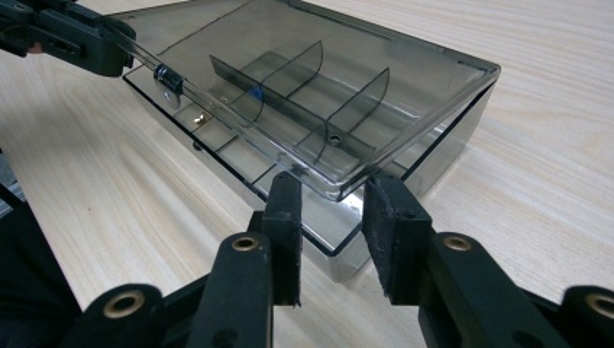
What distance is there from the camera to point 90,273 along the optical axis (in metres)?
0.171

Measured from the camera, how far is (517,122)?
7.53 inches

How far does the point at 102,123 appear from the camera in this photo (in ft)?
0.815

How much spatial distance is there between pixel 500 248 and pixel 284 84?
0.566 feet

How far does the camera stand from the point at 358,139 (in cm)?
19.5

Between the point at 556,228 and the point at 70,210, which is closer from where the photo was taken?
the point at 556,228

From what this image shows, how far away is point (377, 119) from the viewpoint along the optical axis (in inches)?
8.11

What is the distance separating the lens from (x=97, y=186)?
0.685 ft

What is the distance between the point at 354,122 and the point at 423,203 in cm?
6.8

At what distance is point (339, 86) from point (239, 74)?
0.072m

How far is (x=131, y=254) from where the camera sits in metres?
0.175

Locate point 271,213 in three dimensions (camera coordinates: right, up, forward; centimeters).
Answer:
(-0.8, -1.0, 7.5)

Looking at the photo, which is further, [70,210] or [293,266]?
[70,210]

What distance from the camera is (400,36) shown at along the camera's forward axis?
7.06 inches

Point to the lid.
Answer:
[304, 51]

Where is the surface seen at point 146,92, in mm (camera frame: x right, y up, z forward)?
(-96, 49, 189)

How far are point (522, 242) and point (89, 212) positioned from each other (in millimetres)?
244

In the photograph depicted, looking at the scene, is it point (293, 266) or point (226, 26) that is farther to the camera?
point (226, 26)
